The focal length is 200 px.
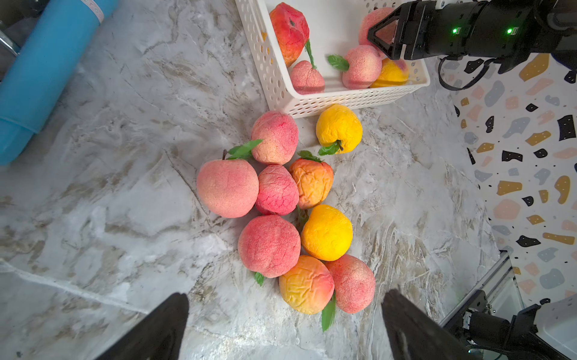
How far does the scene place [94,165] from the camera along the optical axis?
0.216 m

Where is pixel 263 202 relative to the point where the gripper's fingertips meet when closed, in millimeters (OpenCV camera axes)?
(-27, -32, 151)

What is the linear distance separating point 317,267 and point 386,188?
254mm

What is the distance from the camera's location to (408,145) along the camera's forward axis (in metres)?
0.474

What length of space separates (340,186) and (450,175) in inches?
15.01

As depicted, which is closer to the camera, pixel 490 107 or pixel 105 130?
pixel 105 130

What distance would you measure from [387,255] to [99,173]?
0.450 m

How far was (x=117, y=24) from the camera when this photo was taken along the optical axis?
0.247 m

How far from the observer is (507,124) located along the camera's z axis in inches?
22.16

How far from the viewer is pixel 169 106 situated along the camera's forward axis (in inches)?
10.16

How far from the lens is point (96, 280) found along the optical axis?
203 millimetres

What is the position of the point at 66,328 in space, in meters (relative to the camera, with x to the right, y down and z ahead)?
(-0.204, 0.123, 0.188)

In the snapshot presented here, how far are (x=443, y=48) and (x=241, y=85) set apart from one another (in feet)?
0.981

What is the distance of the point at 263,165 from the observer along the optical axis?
30.1 centimetres

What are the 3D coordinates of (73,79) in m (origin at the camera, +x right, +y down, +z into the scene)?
(-0.229, -0.109, 0.219)

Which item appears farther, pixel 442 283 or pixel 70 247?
pixel 442 283

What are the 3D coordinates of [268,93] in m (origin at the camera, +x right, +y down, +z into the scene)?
(-0.025, -0.131, 0.303)

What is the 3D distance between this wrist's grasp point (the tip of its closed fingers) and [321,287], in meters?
0.158

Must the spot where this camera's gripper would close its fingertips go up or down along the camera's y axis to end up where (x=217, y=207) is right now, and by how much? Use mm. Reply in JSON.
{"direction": "up", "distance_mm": 30}

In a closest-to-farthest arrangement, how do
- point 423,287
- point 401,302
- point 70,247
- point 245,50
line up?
1. point 401,302
2. point 70,247
3. point 245,50
4. point 423,287

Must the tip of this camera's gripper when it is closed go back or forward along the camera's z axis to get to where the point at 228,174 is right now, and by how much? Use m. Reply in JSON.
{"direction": "forward", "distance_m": 0.116}

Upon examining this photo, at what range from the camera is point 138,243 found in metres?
0.222

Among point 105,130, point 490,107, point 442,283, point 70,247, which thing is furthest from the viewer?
point 490,107

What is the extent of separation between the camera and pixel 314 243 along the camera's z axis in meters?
0.259

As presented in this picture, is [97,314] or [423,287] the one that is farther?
[423,287]

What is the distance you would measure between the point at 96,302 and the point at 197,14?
35.9 centimetres

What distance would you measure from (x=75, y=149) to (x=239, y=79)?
0.212m
